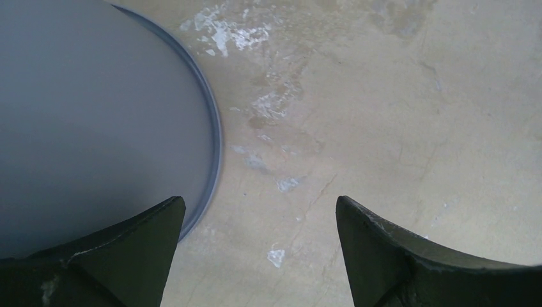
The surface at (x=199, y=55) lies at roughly 247 mm from the camera.
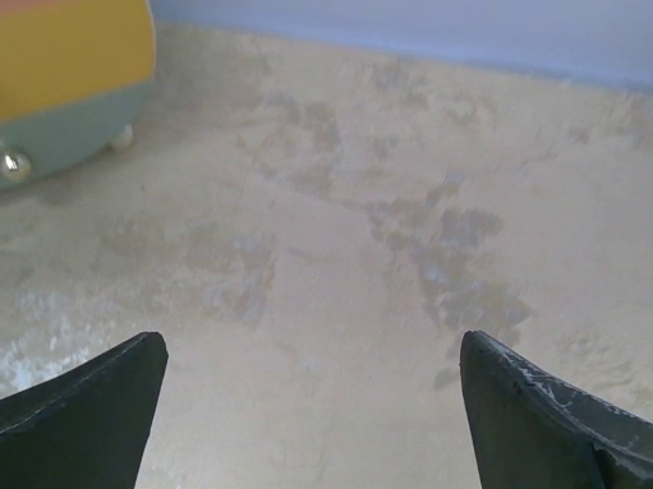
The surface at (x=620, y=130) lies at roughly 580 mm from the camera.
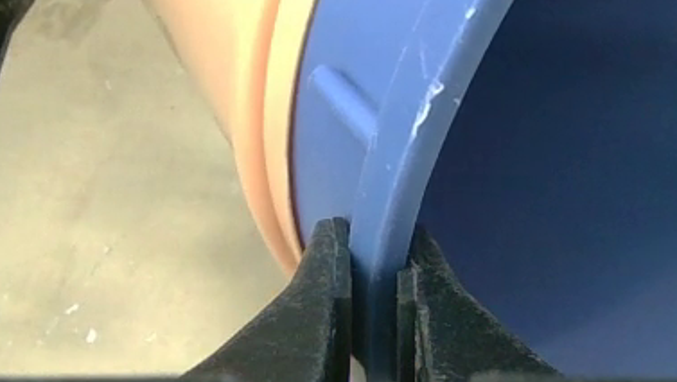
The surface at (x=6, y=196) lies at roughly 488 mm from the camera.
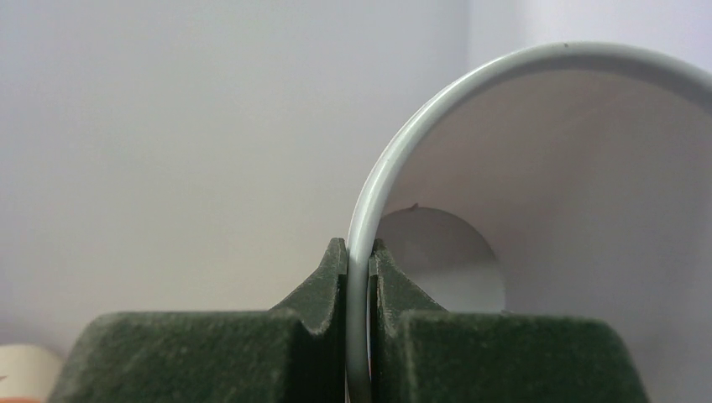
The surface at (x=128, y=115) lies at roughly 621 mm from the camera.
